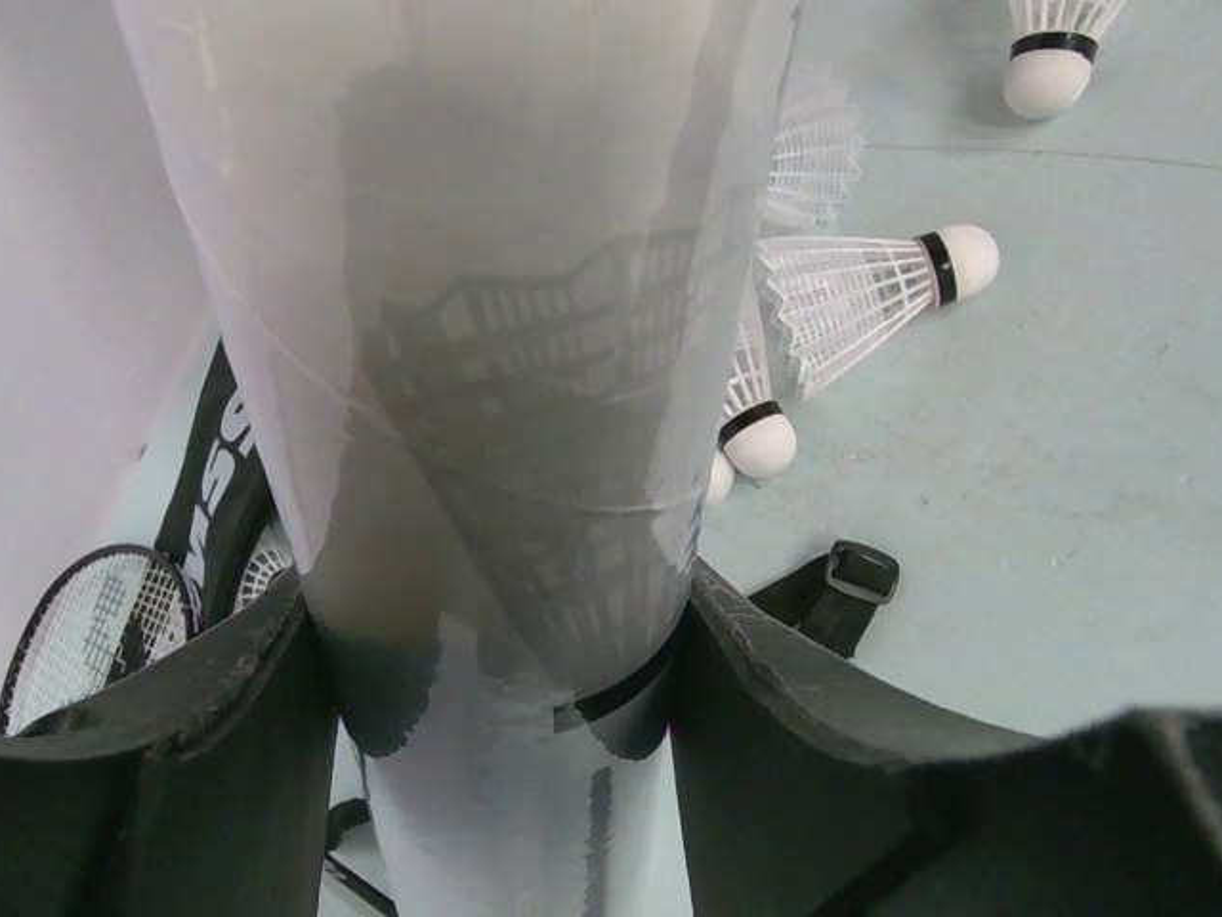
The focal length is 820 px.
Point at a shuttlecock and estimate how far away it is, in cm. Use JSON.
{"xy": [858, 285], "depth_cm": 28.2}
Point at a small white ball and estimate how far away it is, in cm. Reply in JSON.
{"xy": [1049, 75], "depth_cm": 28.2}
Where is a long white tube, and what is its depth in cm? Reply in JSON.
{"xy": [470, 170], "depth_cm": 6.1}
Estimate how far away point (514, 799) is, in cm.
11.6
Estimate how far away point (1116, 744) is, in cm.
3.9
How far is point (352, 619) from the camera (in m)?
0.098
